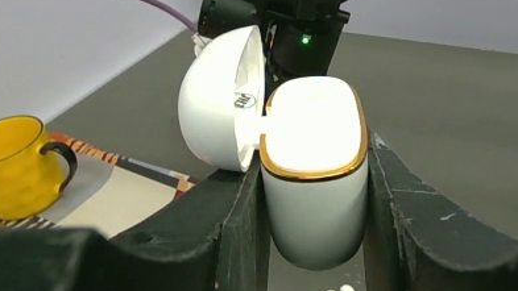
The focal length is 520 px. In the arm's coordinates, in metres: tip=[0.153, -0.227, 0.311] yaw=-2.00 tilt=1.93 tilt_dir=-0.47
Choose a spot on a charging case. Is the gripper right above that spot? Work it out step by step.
Charging case: at (311, 134)
Going straight down, the gripper lands: below the image
Gap right in the image ≈ 0.002 m
Gap up in the image ≈ -0.028 m (as if seen from straight overhead; perspective puts the point's pixel above the landing spot)
Image right, in the arm's axes = (cos(yaw), sin(yaw)) = (cos(-2.00), sin(-2.00)) = (-0.416, -0.909)
Image up, in the arm's axes = (-sin(yaw), cos(yaw)) = (0.909, -0.416)
Move = gap right * image right + gap up * image up = 0.002 * (-0.416, -0.909) + (-0.028) * (0.909, -0.416) = (-0.026, 0.010) m
New position = tip + move = (0.153, -0.227) + (-0.026, 0.010) = (0.127, -0.217) m
Length of the move = sqrt((-0.026)^2 + 0.010^2) = 0.028 m
Lined up (within 0.02 m)? 0.028 >= 0.02, so no
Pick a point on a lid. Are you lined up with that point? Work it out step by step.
Lid: at (223, 87)
Going straight down, the gripper lands: below the image
Gap right in the image ≈ -0.015 m
Gap up in the image ≈ -0.028 m (as if seen from straight overhead; perspective puts the point's pixel above the landing spot)
Image right, in the arm's axes = (cos(yaw), sin(yaw)) = (cos(-2.00), sin(-2.00)) = (-0.416, -0.909)
Image up, in the arm's axes = (-sin(yaw), cos(yaw)) = (0.909, -0.416)
Move = gap right * image right + gap up * image up = -0.015 * (-0.416, -0.909) + (-0.028) * (0.909, -0.416) = (-0.019, 0.025) m
New position = tip + move = (0.153, -0.227) + (-0.019, 0.025) = (0.134, -0.202) m
Length of the move = sqrt((-0.019)^2 + 0.025^2) = 0.031 m
Lined up (within 0.02 m)? 0.031 >= 0.02, so no
